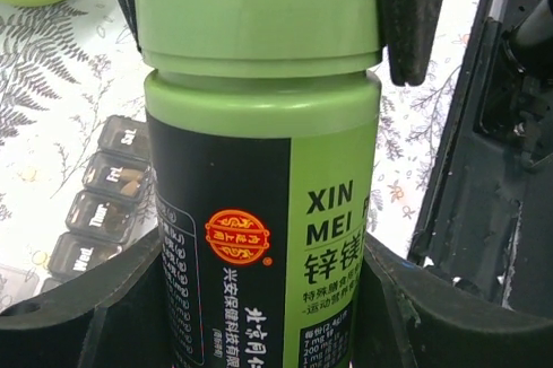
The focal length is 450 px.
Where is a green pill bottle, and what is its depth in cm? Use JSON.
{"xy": [259, 45], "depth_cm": 6.9}
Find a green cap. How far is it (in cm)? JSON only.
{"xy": [234, 15], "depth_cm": 6.8}
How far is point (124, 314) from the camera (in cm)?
8.6
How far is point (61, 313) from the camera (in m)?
0.071
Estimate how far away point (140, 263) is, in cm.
10.2
